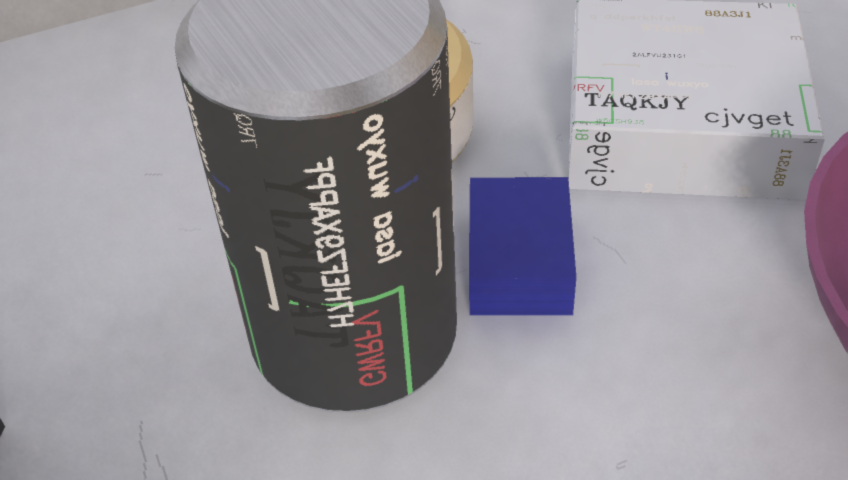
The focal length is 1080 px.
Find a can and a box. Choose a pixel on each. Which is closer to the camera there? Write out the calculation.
Can: at (330, 187), depth ~ 25.5 cm
Box: at (692, 99), depth ~ 37.5 cm
Depths: 25.5 < 37.5
Answer: can
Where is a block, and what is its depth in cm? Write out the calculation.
Position in the image: (521, 246)
Opposite edges: (469, 246), (573, 246)
Size in the image = 573 - 469 = 104 px
Real size ~ 3.3 cm
Distance from the camera = focal length * real size / size in the image = 1080 * 3.3 / 104 = 34.3 cm
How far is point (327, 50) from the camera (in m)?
0.249
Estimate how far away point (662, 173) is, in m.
0.378
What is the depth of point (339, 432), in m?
0.322
